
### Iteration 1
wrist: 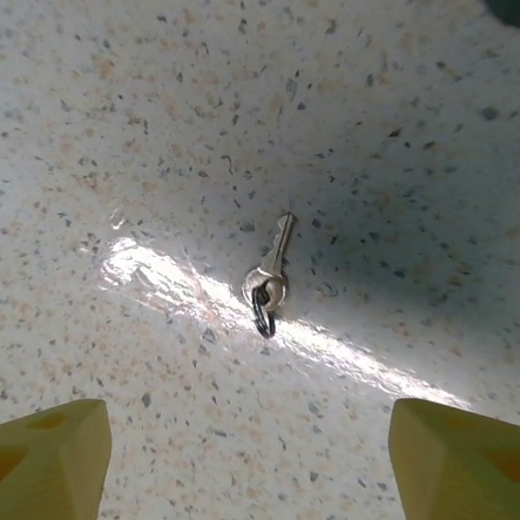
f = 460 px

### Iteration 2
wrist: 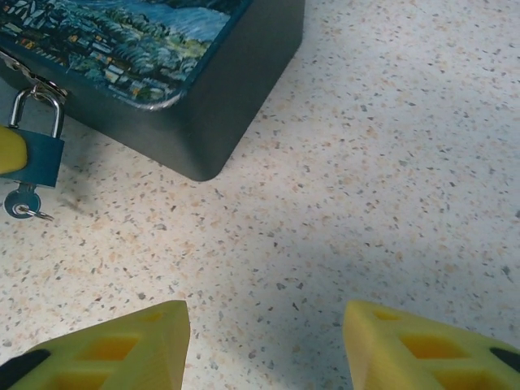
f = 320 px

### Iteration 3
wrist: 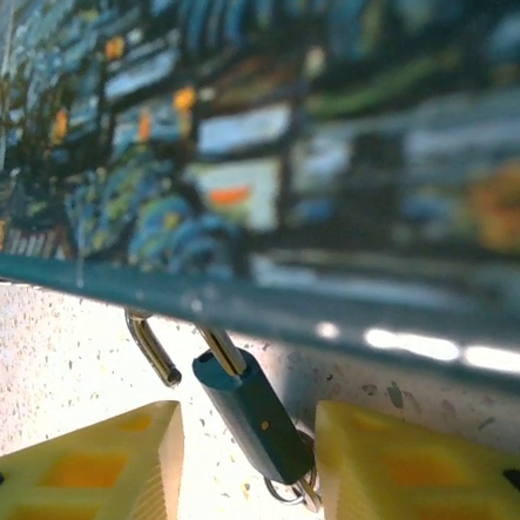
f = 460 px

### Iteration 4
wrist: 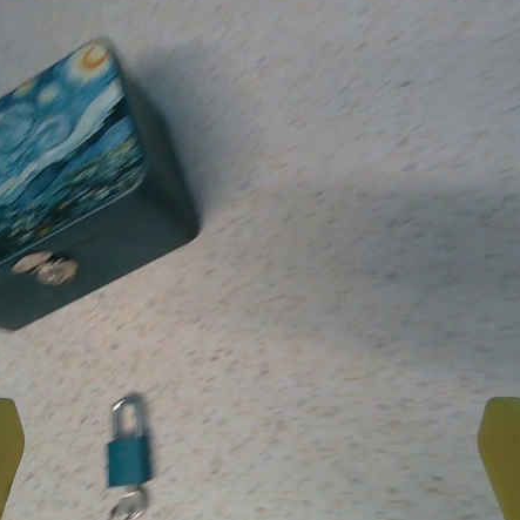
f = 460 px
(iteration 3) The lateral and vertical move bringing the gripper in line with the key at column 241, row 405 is 0.1 inches to the left and 0.3 inches up.
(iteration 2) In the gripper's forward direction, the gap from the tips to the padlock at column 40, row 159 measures 2.8 inches.
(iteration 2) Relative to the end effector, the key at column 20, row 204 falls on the left.
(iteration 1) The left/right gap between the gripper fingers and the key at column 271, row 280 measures 0.3 inches to the right.
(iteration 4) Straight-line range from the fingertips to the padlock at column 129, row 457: 7.5 inches.
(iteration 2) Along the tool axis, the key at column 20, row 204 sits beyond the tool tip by 2.4 inches.
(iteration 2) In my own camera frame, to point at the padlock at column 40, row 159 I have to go up.
